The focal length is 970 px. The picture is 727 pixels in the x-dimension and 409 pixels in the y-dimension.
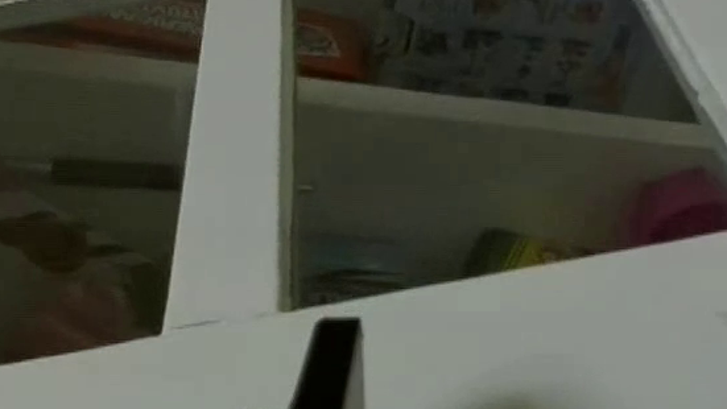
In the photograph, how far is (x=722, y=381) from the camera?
0.171 metres

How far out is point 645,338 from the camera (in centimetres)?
18.0

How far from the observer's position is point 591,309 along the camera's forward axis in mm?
187

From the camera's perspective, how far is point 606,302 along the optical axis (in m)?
0.188

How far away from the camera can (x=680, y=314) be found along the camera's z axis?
0.183m

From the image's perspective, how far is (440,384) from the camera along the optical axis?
0.586 feet
